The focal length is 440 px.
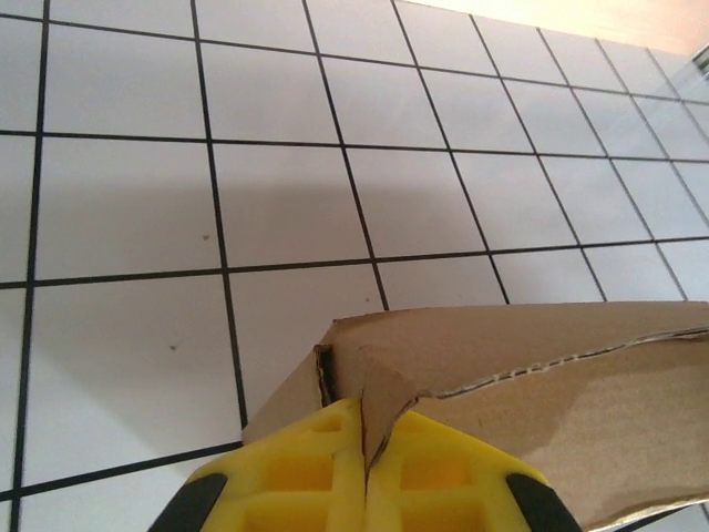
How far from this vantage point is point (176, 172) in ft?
0.935

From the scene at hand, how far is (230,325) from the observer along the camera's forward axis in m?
0.253

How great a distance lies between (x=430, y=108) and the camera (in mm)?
396

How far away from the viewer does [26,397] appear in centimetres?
20.7

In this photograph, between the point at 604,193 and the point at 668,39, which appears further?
the point at 668,39

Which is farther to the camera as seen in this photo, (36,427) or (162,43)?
(162,43)

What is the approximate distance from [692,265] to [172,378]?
0.472 metres

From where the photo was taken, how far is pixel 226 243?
0.274m

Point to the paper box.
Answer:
(532, 378)

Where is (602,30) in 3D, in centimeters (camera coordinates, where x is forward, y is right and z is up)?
(55.8, 32.1, 30.6)

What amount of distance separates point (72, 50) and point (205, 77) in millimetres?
88

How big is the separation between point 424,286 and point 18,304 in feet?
0.784

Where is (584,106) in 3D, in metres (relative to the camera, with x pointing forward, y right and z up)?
(0.485, 0.259, 0.180)

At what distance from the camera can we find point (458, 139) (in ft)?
1.279

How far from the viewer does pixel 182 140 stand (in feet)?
0.974

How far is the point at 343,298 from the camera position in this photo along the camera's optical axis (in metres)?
0.284

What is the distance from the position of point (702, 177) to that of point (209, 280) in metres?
0.558

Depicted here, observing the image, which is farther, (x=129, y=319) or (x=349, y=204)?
(x=349, y=204)
